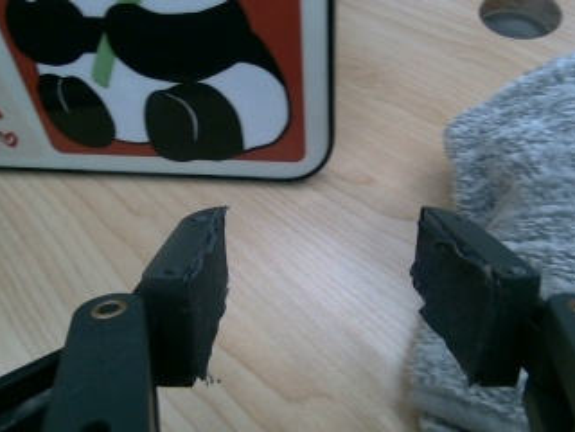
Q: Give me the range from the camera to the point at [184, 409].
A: 0.165 m.
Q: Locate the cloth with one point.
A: [566, 180]
